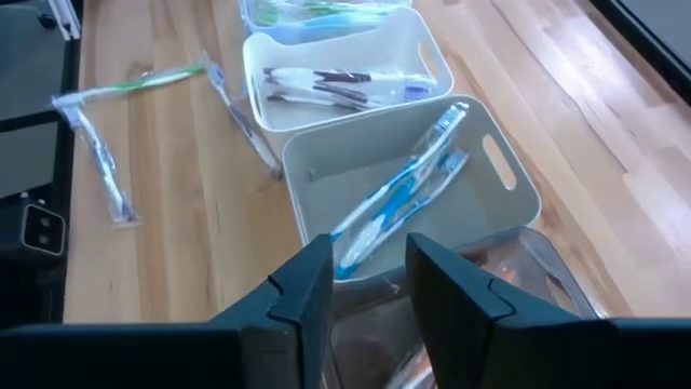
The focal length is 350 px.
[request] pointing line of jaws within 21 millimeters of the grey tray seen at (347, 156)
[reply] no
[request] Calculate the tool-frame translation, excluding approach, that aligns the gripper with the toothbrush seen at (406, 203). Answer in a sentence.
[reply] The in-plane displacement from the gripper axis to the toothbrush seen at (406, 203) amounts to 48 millimeters to the right and 72 millimeters down.
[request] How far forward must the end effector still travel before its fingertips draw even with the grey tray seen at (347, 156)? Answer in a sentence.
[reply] The forward distance from the fingertips along the gripper's axis to the grey tray seen at (347, 156) is 255 millimeters.
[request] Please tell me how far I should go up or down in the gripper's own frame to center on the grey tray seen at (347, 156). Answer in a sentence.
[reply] In the end effector's frame, the vertical correction needed to align with the grey tray seen at (347, 156) is 37 millimeters down.
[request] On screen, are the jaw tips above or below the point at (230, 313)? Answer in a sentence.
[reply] The jaw tips appear above the point at (230, 313) in the picture.
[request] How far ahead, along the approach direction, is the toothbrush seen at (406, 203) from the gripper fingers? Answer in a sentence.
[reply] The remaining forward travel before the fingers are even with the toothbrush seen at (406, 203) is 212 millimeters.
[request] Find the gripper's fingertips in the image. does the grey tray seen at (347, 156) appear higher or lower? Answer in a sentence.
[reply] In the image, the grey tray seen at (347, 156) appears higher than the gripper's fingertips.
